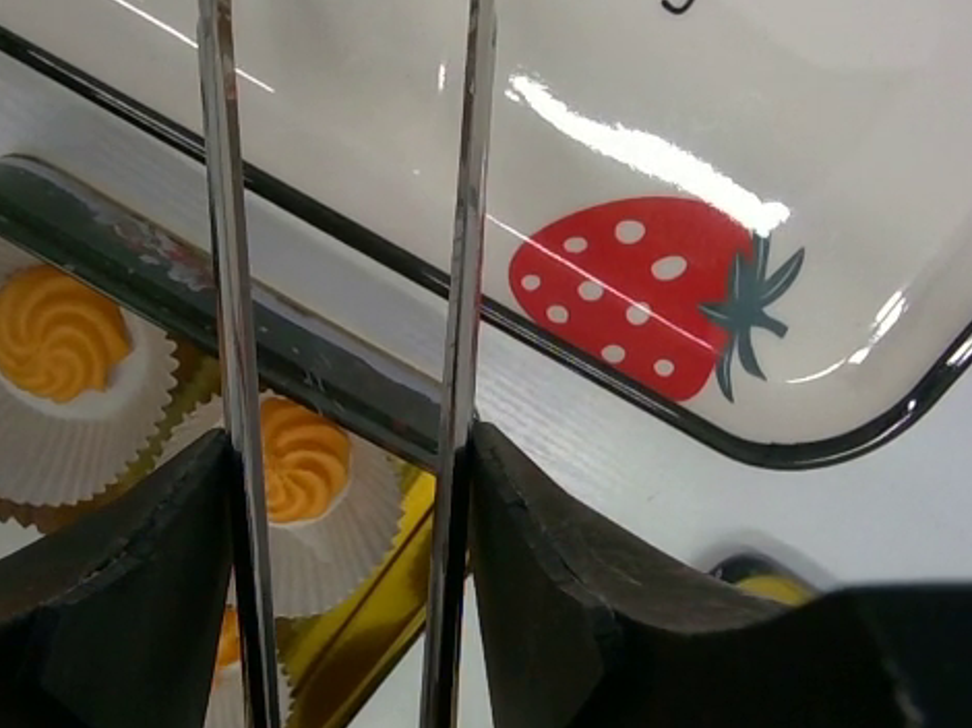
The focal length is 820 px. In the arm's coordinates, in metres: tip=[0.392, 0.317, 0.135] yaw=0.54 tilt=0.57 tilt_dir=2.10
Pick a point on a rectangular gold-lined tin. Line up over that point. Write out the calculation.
Rectangular gold-lined tin: pixel (338, 652)
Going straight down, the gripper lands at: (361, 297)
Error right in the image ~ -0.011 m
Error up in the image ~ -0.127 m
Image right, in the arm's axes = (cos(yaw), sin(yaw)) = (cos(0.54), sin(0.54)) = (0.858, 0.514)
Image up, in the arm's axes = (-sin(yaw), cos(yaw)) = (-0.514, 0.858)
Move = error right * image right + error up * image up = -0.011 * (0.858, 0.514) + (-0.127) * (-0.514, 0.858) = (0.056, -0.115) m
Target = tip + move = (0.392, 0.317) + (0.056, -0.115) = (0.448, 0.202) m
Distance to move = sqrt(0.056**2 + (-0.115)**2) = 0.128 m
Lined up before the move (within 0.02 m)? 0.128 >= 0.02, so no
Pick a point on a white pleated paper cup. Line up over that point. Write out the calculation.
White pleated paper cup: pixel (29, 449)
Going straight down, the gripper lands at: (361, 297)
Error right in the image ~ -0.101 m
Error up in the image ~ -0.042 m
Image right, in the arm's axes = (cos(yaw), sin(yaw)) = (cos(0.54), sin(0.54)) = (0.858, 0.514)
Image up, in the arm's axes = (-sin(yaw), cos(yaw)) = (-0.514, 0.858)
Move = error right * image right + error up * image up = -0.101 * (0.858, 0.514) + (-0.042) * (-0.514, 0.858) = (-0.065, -0.088) m
Target = tip + move = (0.392, 0.317) + (-0.065, -0.088) = (0.327, 0.229) m
Distance to move = sqrt((-0.065)**2 + (-0.088)**2) = 0.109 m
Lined up before the move (within 0.02 m)? 0.109 >= 0.02, so no
